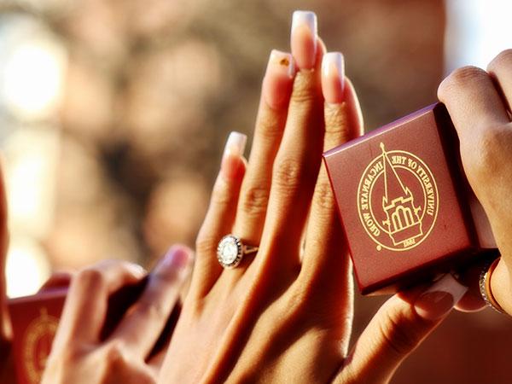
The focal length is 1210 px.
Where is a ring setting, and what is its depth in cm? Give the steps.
Location: (232, 251)
Opposite edges: (217, 255), (257, 247)
Span in pixels = √((257 - 217)² + (255 - 247)²) = 41 px
Actual span ≈ 1.6 cm
Depth = focal length · actual span / span in pixels = 1210 · 1.6 / 41 = 47.2 cm
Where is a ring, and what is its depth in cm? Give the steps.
Location: (487, 286)
Opposite edges: (486, 263), (494, 310)
Span in pixels = √((494 - 486)² + (310 - 263)²) = 48 px
Actual span ≈ 1.5 cm
Depth = focal length · actual span / span in pixels = 1210 · 1.5 / 48 = 37.8 cm
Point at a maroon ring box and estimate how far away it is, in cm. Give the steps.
Location: (407, 202)
Opposite edges: (397, 120), (417, 281)
Span in pixels = √((417 - 397)² + (281 - 120)²) = 162 px
Actual span ≈ 5.3 cm
Depth = focal length · actual span / span in pixels = 1210 · 5.3 / 162 = 39.6 cm
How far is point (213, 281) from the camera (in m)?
0.475
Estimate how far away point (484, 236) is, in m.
0.380
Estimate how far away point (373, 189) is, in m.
0.398
